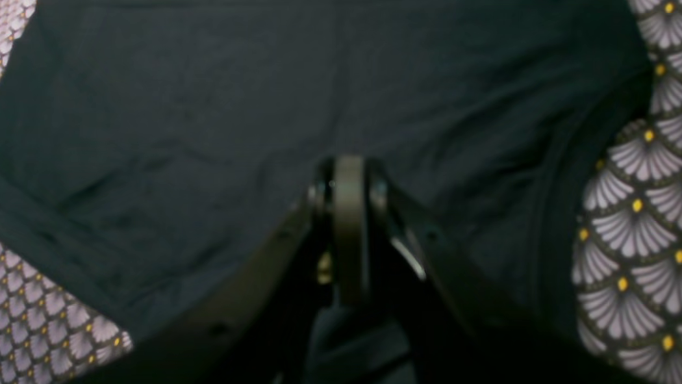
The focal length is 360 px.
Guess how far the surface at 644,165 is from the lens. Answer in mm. around 174 mm
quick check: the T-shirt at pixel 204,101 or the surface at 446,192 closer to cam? the surface at 446,192
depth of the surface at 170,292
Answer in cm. around 27.5 cm
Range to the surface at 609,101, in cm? around 18.9 cm
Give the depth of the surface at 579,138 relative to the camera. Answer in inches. around 7.5 in
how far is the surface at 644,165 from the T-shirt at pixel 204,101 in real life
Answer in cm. around 31.3 cm
